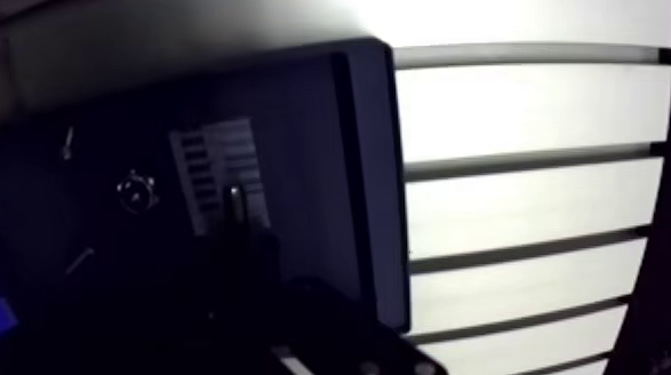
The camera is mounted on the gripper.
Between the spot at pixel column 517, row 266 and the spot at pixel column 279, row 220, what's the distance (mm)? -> ~125 millimetres.
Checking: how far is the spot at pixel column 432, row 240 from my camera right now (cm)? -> ~20.5 centimetres.
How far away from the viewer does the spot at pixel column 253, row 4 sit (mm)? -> ~161 millimetres.
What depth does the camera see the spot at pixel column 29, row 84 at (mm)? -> ~167 millimetres.
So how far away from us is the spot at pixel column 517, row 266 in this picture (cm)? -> ~21.4 centimetres.
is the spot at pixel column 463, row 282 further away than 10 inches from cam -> No.
